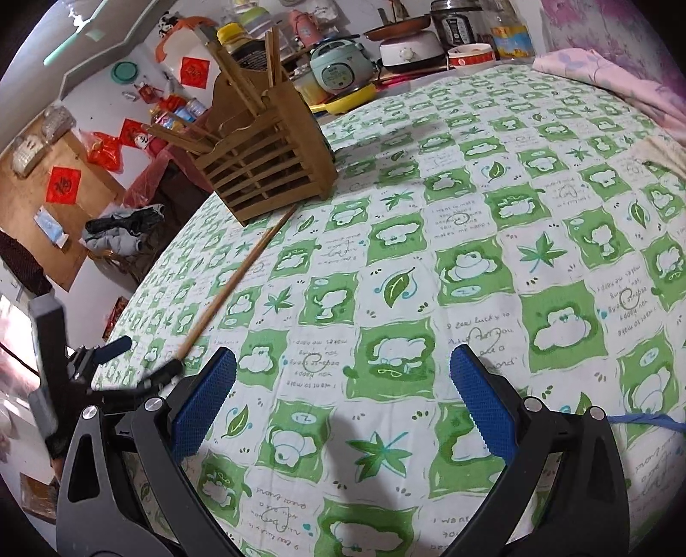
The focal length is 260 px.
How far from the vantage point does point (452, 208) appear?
0.591 feet

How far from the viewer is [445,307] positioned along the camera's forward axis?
133 mm

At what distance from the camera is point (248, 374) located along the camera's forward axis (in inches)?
6.54

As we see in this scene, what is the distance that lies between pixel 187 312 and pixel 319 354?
0.20 meters

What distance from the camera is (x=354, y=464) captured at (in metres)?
0.10

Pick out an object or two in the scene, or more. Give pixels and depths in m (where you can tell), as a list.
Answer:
- pink cloth (609, 82)
- holder (266, 167): 0.272 m
- cluttered floor (120, 236): 1.363 m
- blue string (643, 418)
- chopsticks (240, 274): 0.258 m

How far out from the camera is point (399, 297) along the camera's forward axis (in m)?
0.15

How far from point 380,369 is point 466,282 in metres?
0.07

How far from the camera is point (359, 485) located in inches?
3.51

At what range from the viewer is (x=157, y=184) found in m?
1.48

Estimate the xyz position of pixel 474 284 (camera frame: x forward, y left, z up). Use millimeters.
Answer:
(133, -72, -6)

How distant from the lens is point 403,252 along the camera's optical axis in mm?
174

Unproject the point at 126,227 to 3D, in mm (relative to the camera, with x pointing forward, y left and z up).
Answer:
(1408, 1566, 337)

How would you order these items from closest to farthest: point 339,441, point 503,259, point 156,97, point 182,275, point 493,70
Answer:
1. point 339,441
2. point 503,259
3. point 182,275
4. point 493,70
5. point 156,97

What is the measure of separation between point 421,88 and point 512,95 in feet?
0.86

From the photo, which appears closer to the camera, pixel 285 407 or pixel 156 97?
pixel 285 407

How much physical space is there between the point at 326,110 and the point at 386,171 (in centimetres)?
59.1

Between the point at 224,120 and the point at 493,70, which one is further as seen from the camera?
the point at 493,70
